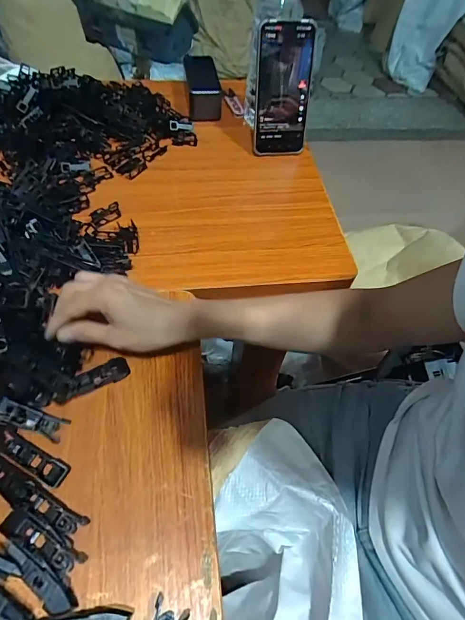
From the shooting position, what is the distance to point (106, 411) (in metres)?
0.34

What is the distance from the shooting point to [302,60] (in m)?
0.50

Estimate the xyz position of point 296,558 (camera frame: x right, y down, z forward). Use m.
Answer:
(0.074, 0.287, 0.439)

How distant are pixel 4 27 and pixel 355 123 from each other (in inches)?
57.30

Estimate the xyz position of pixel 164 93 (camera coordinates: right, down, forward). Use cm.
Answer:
(-11.9, -37.7, 64.4)

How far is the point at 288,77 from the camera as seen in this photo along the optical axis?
51.4 cm

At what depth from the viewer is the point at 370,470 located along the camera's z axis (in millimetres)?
404

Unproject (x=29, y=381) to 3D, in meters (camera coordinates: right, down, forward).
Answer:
(-0.179, 0.063, 0.330)

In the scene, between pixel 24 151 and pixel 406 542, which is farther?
pixel 24 151

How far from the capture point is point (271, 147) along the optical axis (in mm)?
563

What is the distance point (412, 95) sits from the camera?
1897 millimetres

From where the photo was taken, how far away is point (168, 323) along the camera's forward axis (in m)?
0.33

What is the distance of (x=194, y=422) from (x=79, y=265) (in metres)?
0.20

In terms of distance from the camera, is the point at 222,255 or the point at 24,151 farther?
the point at 24,151

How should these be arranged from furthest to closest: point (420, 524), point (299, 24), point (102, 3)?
point (102, 3) > point (299, 24) > point (420, 524)

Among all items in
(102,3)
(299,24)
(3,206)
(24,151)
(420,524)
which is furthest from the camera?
(102,3)

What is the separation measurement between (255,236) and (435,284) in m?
0.22

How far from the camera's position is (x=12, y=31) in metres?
1.30

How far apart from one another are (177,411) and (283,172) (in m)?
0.38

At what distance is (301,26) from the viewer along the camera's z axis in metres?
0.47

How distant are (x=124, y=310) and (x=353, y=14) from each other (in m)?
2.53

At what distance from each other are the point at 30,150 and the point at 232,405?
2.247 ft

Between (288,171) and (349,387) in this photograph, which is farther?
(288,171)
